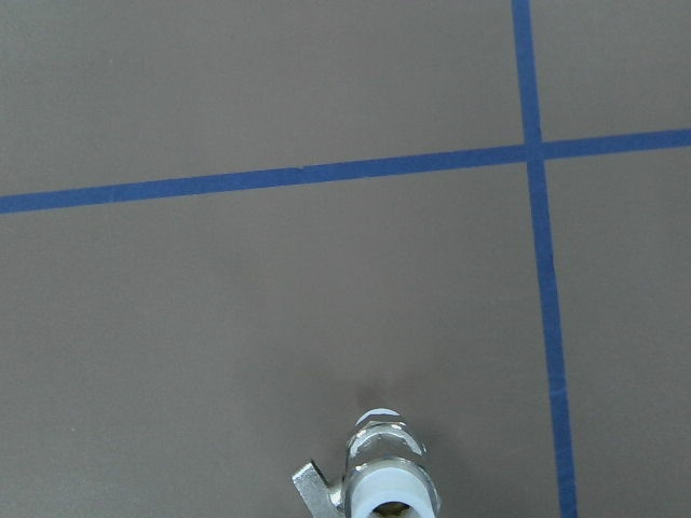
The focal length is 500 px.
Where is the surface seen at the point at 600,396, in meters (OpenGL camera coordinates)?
(0.146, -0.077, -0.286)

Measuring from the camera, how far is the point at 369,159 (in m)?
0.286

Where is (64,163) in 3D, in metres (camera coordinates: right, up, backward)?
(-0.162, 0.056, -0.288)

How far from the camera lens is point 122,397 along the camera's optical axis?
29.0 cm

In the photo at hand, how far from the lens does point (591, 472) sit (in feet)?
0.940

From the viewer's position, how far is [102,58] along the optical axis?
0.287 m

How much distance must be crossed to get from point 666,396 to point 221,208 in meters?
0.276

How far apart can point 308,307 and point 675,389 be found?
0.706ft

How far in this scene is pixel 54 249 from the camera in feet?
0.948

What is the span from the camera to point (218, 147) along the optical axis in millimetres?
287

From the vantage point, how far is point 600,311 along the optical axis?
0.285 meters

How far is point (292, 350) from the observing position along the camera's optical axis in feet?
0.945

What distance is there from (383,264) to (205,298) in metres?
0.104

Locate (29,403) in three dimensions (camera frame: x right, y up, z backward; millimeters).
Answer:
(-184, -83, -291)

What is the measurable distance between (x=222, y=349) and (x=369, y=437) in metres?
0.098

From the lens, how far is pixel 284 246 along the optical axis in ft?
0.942

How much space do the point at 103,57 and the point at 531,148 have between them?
250 millimetres

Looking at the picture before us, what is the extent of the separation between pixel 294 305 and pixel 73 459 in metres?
0.157
